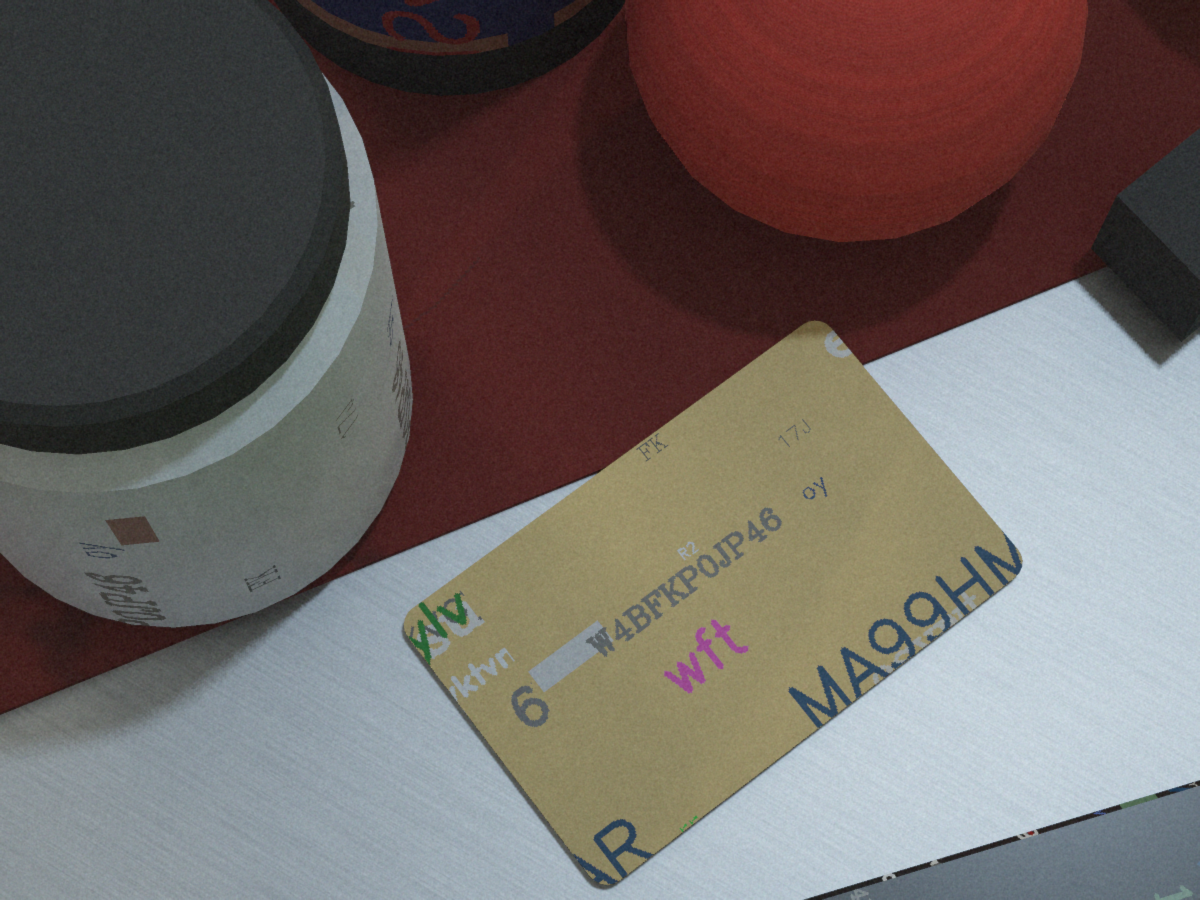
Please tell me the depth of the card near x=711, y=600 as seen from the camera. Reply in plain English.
398 mm, roughly.
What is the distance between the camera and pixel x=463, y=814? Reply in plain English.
I'd say 389 mm.
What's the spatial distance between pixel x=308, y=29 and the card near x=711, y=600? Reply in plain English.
Somewhere around 119 mm.
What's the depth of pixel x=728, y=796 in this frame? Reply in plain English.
Depth: 388 mm.
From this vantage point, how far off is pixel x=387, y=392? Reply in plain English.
It's roughly 369 mm from the lens.
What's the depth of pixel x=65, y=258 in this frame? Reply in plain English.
Looks like 312 mm.
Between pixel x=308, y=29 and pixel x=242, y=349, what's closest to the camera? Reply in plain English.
Pixel x=242, y=349 is closer to the camera.
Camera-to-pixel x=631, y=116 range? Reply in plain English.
425 mm, roughly.
